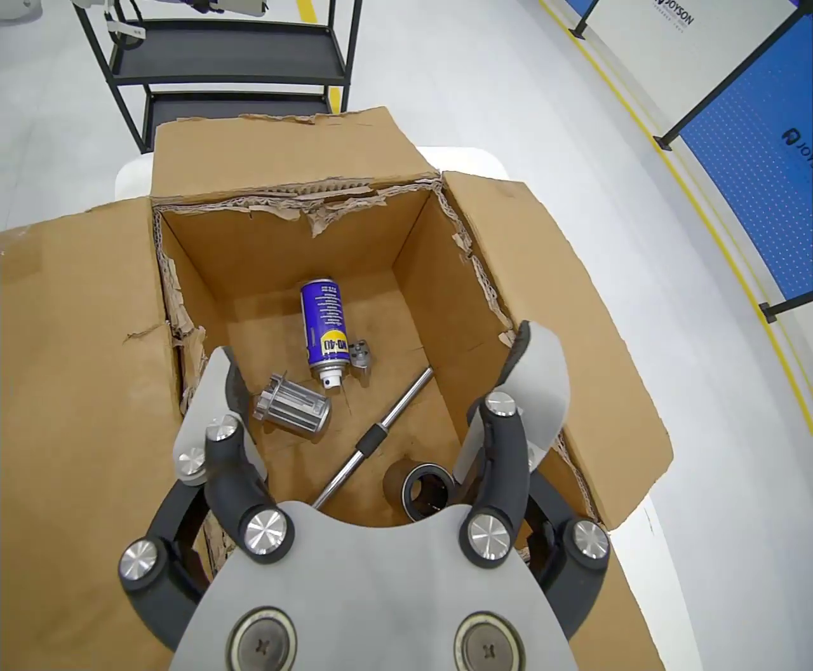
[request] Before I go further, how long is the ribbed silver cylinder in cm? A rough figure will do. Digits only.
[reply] 7
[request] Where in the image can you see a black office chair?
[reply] not found
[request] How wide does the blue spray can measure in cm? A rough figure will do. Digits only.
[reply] 4
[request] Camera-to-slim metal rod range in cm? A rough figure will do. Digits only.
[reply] 32
